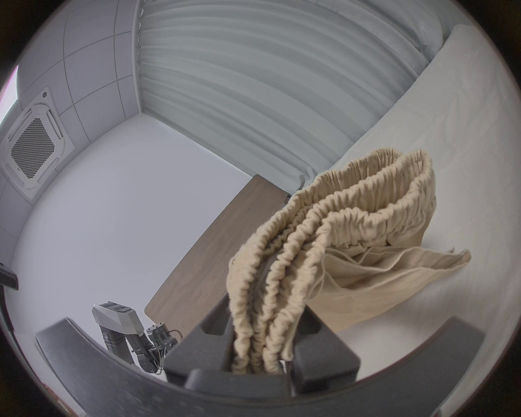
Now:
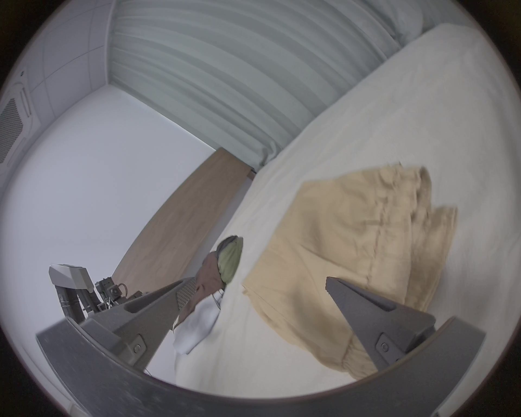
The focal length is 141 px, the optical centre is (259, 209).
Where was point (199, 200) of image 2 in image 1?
[238, 229]
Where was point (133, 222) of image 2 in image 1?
[173, 250]
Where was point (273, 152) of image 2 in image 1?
[310, 178]
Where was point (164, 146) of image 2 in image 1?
[201, 174]
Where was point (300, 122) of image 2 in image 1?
[338, 147]
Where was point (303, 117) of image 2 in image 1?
[341, 143]
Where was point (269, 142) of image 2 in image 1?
[305, 168]
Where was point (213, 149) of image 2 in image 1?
[249, 176]
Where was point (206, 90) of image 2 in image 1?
[241, 119]
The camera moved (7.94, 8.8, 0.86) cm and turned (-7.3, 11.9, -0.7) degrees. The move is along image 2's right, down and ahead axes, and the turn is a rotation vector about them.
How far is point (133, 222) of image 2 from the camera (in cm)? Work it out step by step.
Match in image 1: (173, 250)
Lens distortion: too large to triangulate
Depth: about 79.4 cm
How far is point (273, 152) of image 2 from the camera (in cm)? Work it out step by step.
Match in image 1: (310, 178)
Lens distortion: small
Without the rotation = (310, 178) rotated by (7.3, -11.9, 0.7) degrees = (280, 161)
Disparity in y = 161 - 152 = 9 px, too small to triangulate
Depth: about 118.2 cm
